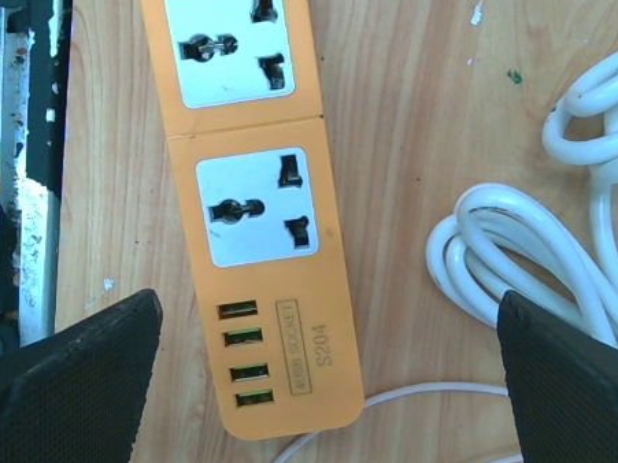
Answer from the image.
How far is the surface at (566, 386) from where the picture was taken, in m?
I'd say 0.098 m.

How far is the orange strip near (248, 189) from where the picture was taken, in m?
I'd say 0.183 m.

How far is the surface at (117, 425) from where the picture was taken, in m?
I'd say 0.125 m.

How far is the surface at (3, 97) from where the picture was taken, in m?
I'd say 0.212 m.

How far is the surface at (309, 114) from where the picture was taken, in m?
I'd say 0.178 m.

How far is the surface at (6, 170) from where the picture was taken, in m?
I'd say 0.218 m.

